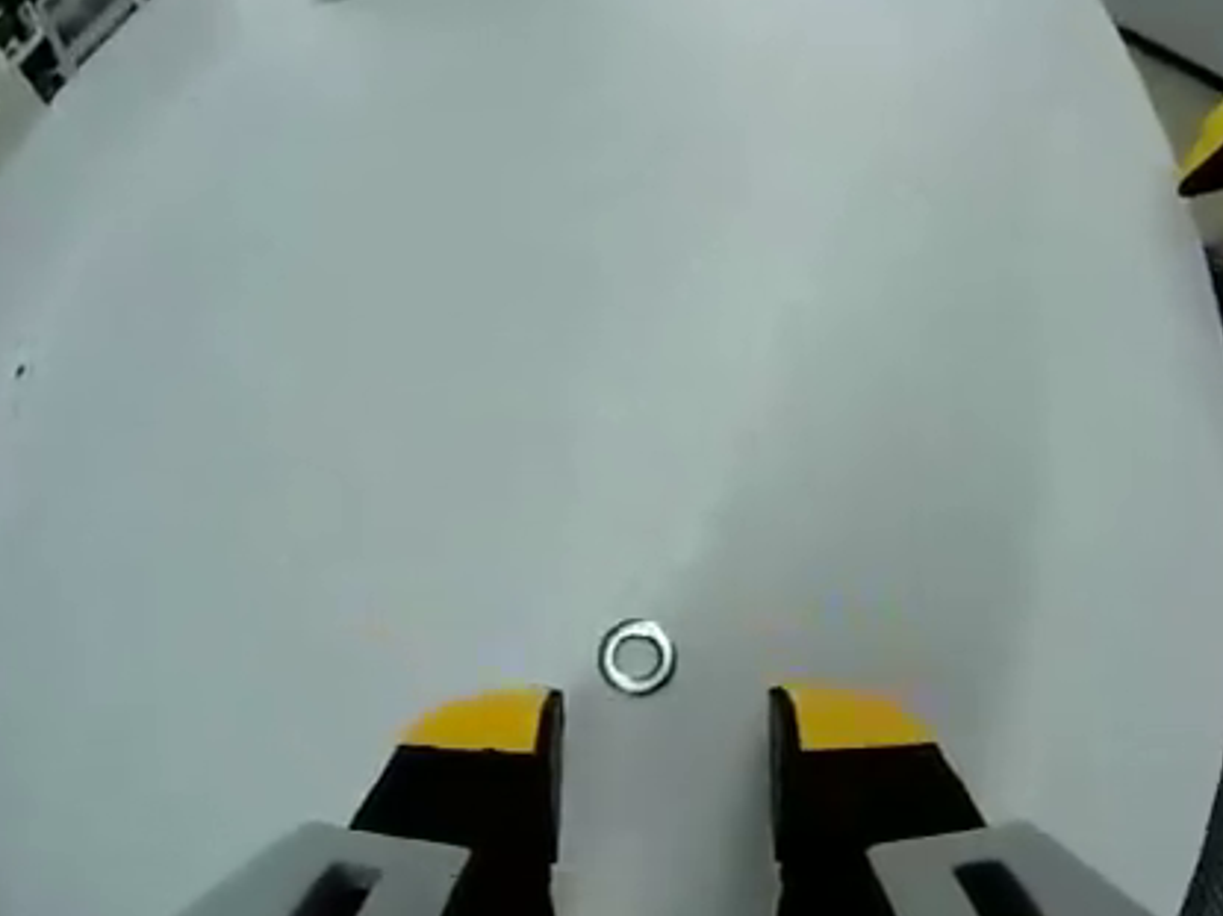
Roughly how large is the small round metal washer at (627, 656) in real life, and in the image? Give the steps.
Physical span ≈ 1.9 cm
Opposite edges: (599, 656), (673, 656)
Span in pixels = 673 − 599 = 74 px
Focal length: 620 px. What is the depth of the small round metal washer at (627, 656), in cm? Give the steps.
Distance = focal length × physical span / span in pixels = 620 × 1.9 / 74 = 15.9 cm
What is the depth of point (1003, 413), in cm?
16.6
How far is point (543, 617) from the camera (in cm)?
15.7
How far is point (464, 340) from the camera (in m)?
0.20
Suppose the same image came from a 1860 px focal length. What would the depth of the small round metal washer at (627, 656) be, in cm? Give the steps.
Distance = focal length × physical span / span in pixels = 1860 × 1.9 / 74 = 47.8 cm
